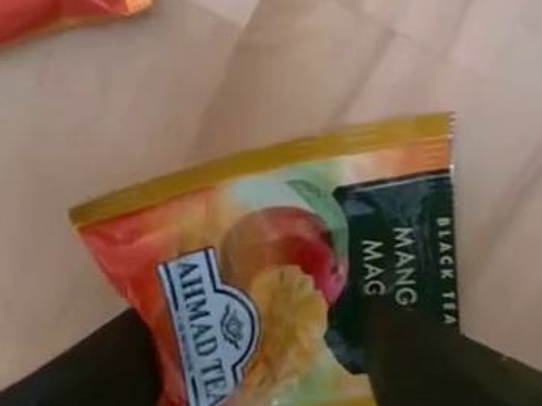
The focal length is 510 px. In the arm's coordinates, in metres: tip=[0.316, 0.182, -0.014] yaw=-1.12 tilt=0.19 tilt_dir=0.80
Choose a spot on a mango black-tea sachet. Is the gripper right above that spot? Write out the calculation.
Mango black-tea sachet: pixel (278, 277)
Where the gripper would land: (266, 322)
Offset right in the picture ~ 0.001 m
Offset up in the picture ~ 0.014 m
Picture right, in the arm's axes = (cos(yaw), sin(yaw)) = (cos(-1.12), sin(-1.12)) = (0.436, -0.900)
Picture up, in the arm's axes = (-sin(yaw), cos(yaw)) = (0.900, 0.436)
Move = offset right * picture right + offset up * picture up = 0.001 * (0.436, -0.900) + 0.014 * (0.900, 0.436) = (0.013, 0.005) m
Target = tip + move = (0.316, 0.182) + (0.013, 0.005) = (0.329, 0.187) m
Length of the move = sqrt(0.013**2 + 0.005**2) = 0.014 m
Lined up (within 0.02 m)? 0.014 < 0.02, so yes
